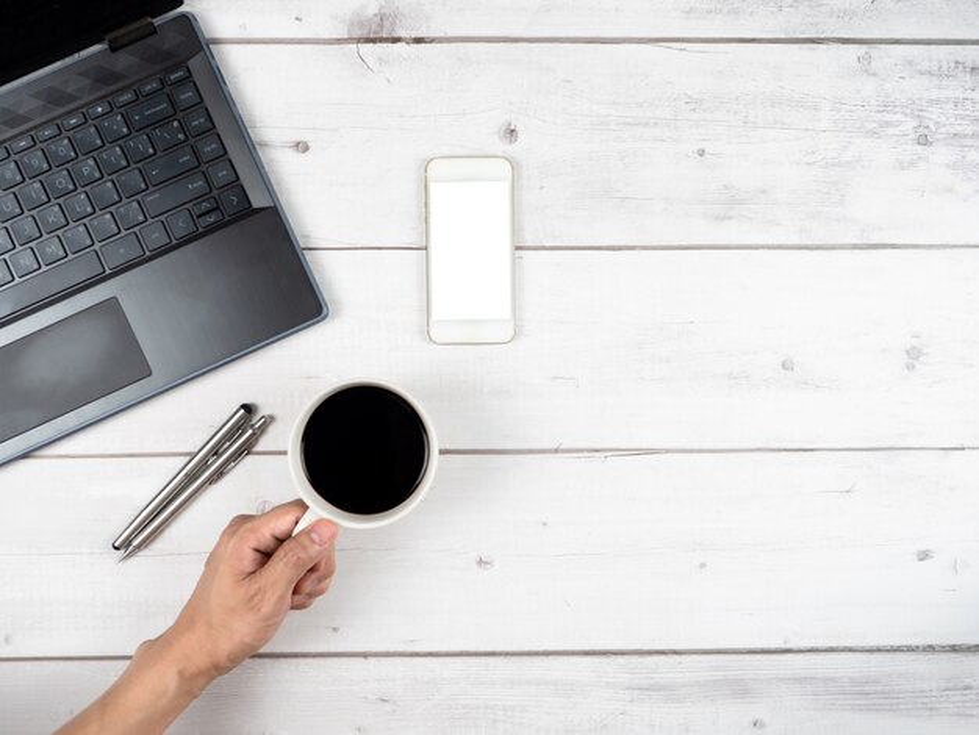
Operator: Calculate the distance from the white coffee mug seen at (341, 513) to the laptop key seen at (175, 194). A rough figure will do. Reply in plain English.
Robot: Taking depth into account, the white coffee mug seen at (341, 513) and the laptop key seen at (175, 194) are 247 millimeters apart.
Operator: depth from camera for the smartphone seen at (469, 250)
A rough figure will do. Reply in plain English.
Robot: Relative to the camera, the smartphone seen at (469, 250) sits at a depth of 944 millimeters.
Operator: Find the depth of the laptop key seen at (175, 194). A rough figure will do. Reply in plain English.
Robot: Seen from the camera, the laptop key seen at (175, 194) lies at a depth of 921 millimeters.
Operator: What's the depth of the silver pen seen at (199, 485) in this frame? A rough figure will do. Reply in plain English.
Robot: From the lens, the silver pen seen at (199, 485) is about 935 millimeters away.
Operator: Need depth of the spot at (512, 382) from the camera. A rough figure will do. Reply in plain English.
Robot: In this image, the depth of the spot at (512, 382) is roughly 951 millimeters.
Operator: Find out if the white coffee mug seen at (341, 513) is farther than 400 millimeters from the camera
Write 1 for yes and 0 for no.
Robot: 1
